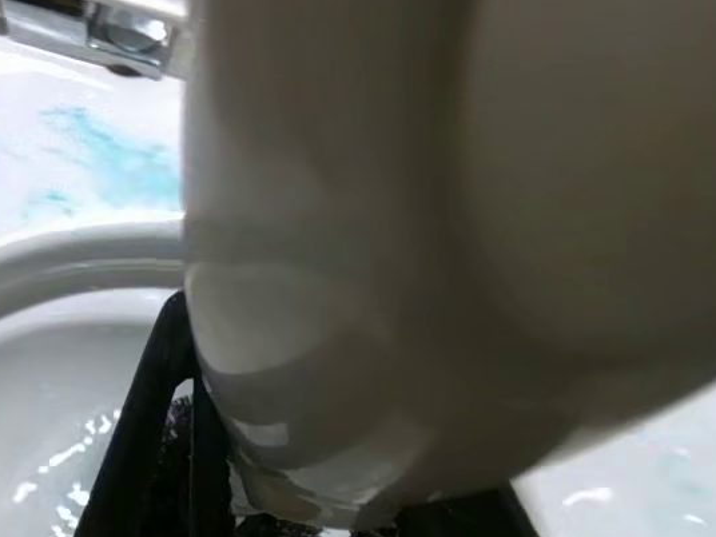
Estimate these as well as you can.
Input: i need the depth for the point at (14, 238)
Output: ~278mm
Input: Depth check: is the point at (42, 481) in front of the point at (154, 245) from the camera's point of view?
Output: no
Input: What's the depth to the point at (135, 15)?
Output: ~280mm
